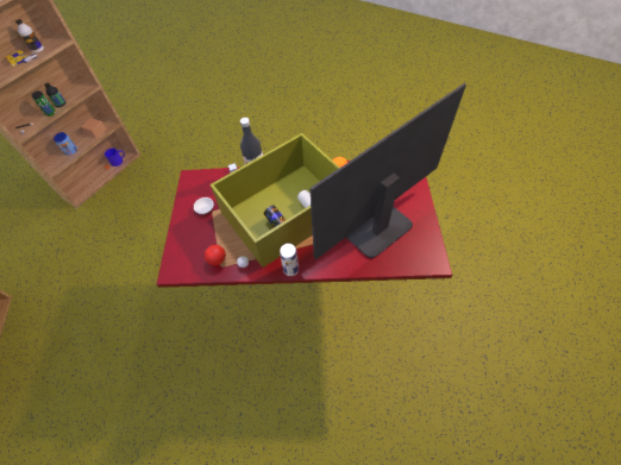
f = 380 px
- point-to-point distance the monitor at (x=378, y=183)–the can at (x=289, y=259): 1.2 feet
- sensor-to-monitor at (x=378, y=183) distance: 3.7 feet
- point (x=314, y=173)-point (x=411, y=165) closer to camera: point (x=411, y=165)
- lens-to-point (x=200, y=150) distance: 9.2 feet
